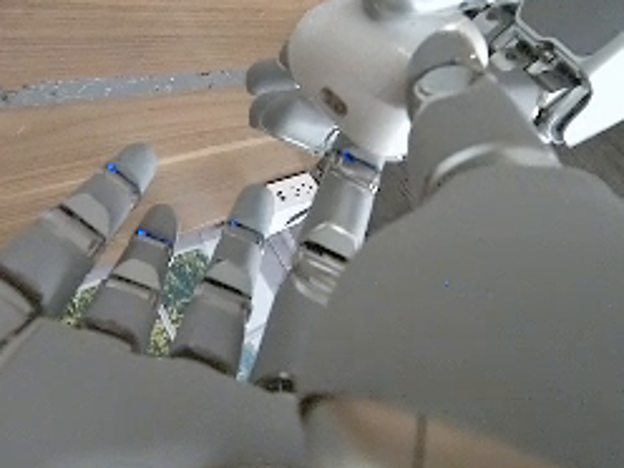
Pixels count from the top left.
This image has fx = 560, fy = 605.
Compute the depth of the spot at (1,127) in camera coordinates.
[A] 0.17 meters
[B] 0.32 meters
-> B
Compute the depth of the spot at (76,21) in camera coordinates.
[A] 0.47 meters
[B] 1.23 meters
[C] 0.76 meters
[D] 0.29 meters
-> D
Compute the depth of the spot at (159,1) in camera coordinates.
[A] 0.50 meters
[B] 0.33 meters
-> B
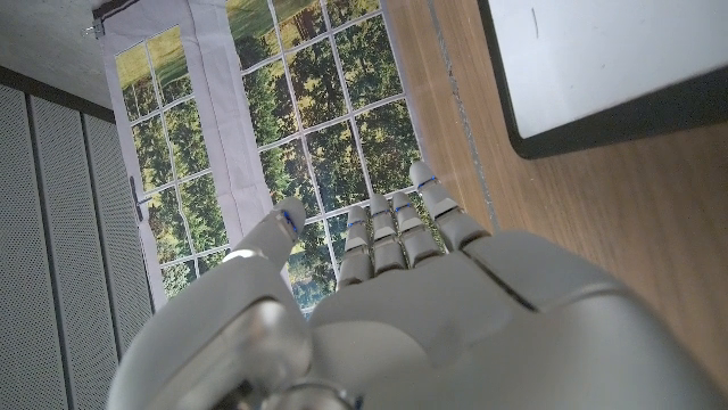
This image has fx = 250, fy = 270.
Compute the depth of the spot at (520,161) in camera coordinates.
[A] 1.47 meters
[B] 0.76 meters
[C] 0.20 meters
[D] 0.39 meters
-> C
Compute the depth of the spot at (650,181) in camera coordinates.
[A] 0.07 meters
[B] 0.11 meters
[C] 0.17 meters
-> B
Compute the depth of the spot at (138,183) in camera coordinates.
[A] 0.70 meters
[B] 0.07 meters
[C] 0.15 meters
[D] 0.32 meters
-> A
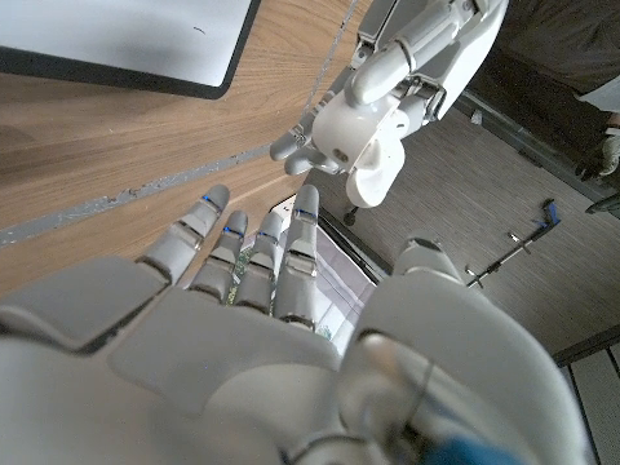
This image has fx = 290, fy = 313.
Compute the depth of the spot at (386,224) in camera coordinates.
[A] 2.03 meters
[B] 1.34 meters
-> A
Compute the depth of the spot at (602,98) in camera coordinates.
[A] 1.66 meters
[B] 1.16 meters
[C] 2.38 meters
-> B
Compute the depth of the spot at (107,49) in camera coordinates.
[A] 0.65 meters
[B] 0.18 meters
[C] 0.10 meters
[D] 0.35 meters
-> B
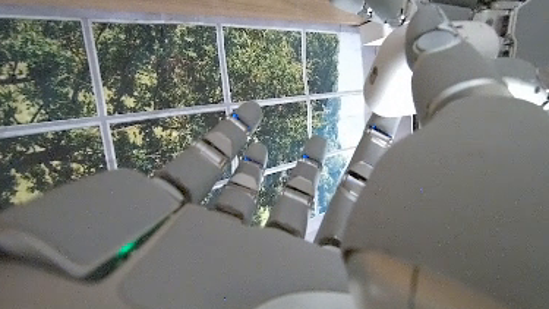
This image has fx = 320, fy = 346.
Compute the depth of the spot at (157,31) in camera coordinates.
[A] 0.32 meters
[B] 0.52 meters
-> B
Compute the depth of the spot at (268,25) in camera coordinates.
[A] 0.62 meters
[B] 0.94 meters
[C] 1.42 meters
[D] 0.42 meters
-> A
Compute the depth of the spot at (267,91) in camera coordinates.
[A] 0.63 meters
[B] 0.36 meters
[C] 1.96 meters
[D] 1.11 meters
-> A
